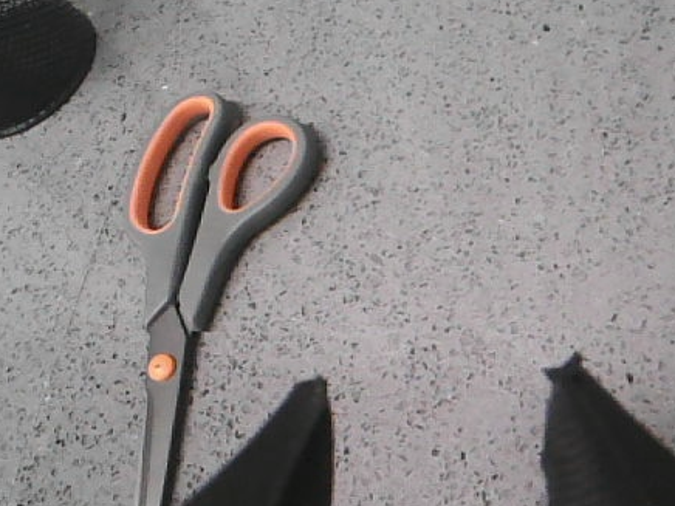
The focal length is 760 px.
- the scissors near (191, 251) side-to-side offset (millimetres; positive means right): -97
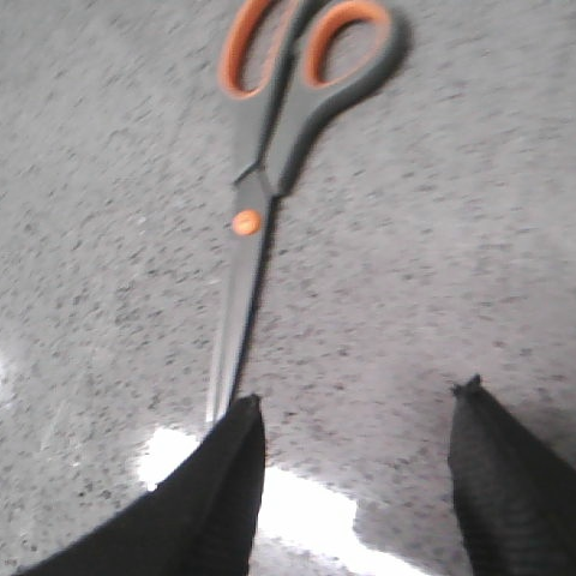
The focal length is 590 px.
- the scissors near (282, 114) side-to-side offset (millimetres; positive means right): -30
